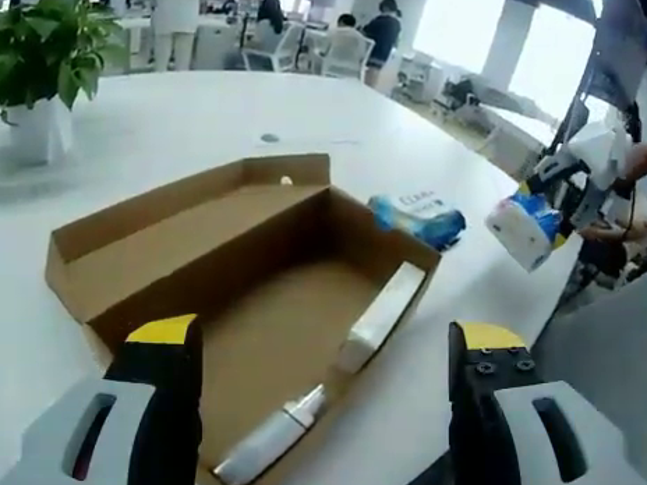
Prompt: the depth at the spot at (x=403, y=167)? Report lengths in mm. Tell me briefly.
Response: The camera is 630 mm from the spot at (x=403, y=167).

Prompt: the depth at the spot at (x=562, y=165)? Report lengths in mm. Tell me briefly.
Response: The camera is 287 mm from the spot at (x=562, y=165).

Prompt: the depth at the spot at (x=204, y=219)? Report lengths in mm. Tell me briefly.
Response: The camera is 302 mm from the spot at (x=204, y=219).

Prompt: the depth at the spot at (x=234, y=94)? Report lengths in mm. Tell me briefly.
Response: The camera is 740 mm from the spot at (x=234, y=94).

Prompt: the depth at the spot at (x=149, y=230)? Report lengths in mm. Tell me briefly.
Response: The camera is 298 mm from the spot at (x=149, y=230).

